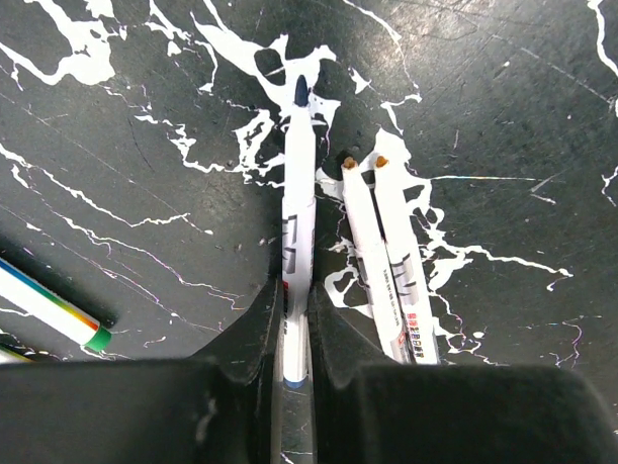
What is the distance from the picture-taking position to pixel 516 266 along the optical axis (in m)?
0.14

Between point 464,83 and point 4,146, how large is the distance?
12.8cm

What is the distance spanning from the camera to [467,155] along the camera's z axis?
11.4cm

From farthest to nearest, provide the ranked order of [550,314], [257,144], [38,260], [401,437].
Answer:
[550,314] > [38,260] > [257,144] > [401,437]

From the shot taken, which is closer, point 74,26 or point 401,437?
point 401,437

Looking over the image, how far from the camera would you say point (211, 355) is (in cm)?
7.6

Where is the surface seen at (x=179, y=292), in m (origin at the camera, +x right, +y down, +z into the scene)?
(-0.049, 0.023, 0.150)

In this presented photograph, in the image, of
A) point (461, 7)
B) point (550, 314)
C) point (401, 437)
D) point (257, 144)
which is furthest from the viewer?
point (550, 314)

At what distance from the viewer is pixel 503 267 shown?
0.14 m

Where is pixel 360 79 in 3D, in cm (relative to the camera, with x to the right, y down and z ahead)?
(1.3, -3.9, 10.0)

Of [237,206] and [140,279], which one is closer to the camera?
[237,206]

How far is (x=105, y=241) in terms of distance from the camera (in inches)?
5.25

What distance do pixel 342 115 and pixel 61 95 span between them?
7.4 cm

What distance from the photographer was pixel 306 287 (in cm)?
13.1

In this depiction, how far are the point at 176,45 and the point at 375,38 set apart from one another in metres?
0.05

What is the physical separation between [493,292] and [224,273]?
10.2 centimetres

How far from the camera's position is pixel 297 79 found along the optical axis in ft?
0.33

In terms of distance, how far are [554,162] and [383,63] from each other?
0.06 metres

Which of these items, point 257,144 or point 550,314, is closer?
point 257,144

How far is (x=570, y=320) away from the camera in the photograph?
0.536 feet

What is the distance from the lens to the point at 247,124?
10.8 cm

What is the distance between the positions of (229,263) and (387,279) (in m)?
0.06

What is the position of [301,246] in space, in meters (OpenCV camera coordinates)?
(-0.002, 0.004, 0.124)
